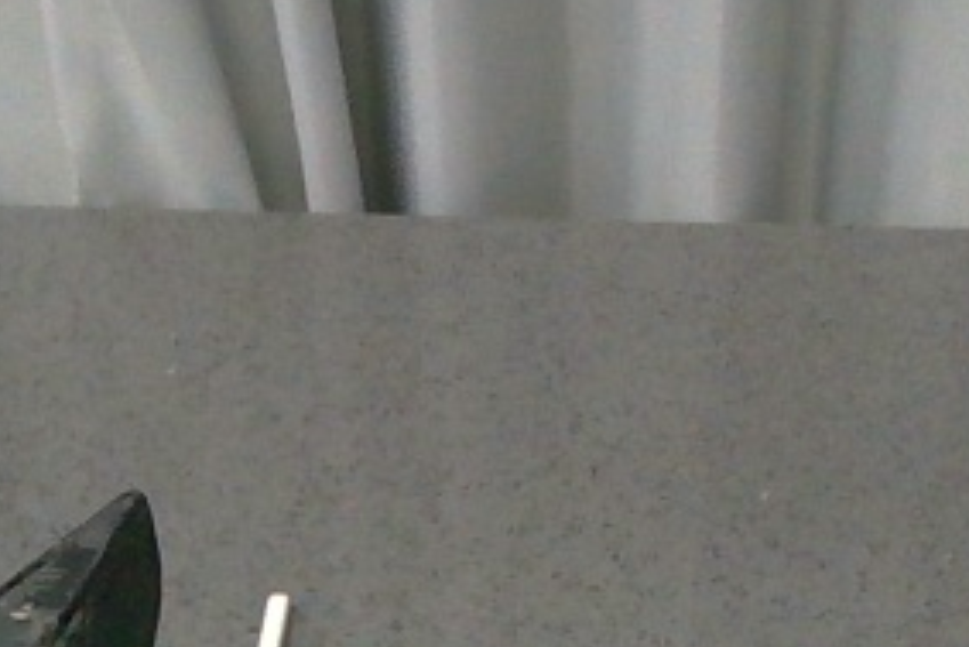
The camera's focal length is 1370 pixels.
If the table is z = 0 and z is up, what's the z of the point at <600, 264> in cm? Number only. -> 0.0
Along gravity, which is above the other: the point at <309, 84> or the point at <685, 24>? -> point at <685, 24>
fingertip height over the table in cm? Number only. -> 28.4
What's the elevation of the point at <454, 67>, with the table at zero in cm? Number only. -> 8.1
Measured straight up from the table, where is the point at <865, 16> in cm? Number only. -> 10.0
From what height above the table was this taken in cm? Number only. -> 35.5
